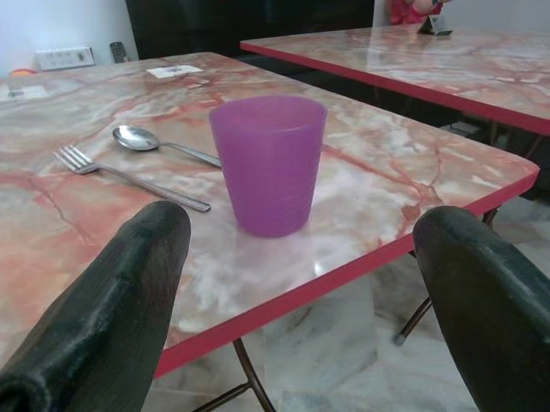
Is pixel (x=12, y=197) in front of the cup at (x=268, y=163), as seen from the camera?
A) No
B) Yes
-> A
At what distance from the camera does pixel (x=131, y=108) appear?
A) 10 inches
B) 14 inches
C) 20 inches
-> C
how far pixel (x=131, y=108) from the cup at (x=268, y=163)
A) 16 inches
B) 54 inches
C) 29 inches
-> A
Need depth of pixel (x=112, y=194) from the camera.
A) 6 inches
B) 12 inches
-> B
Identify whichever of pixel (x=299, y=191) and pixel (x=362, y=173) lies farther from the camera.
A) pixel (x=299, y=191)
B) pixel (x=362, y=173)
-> B
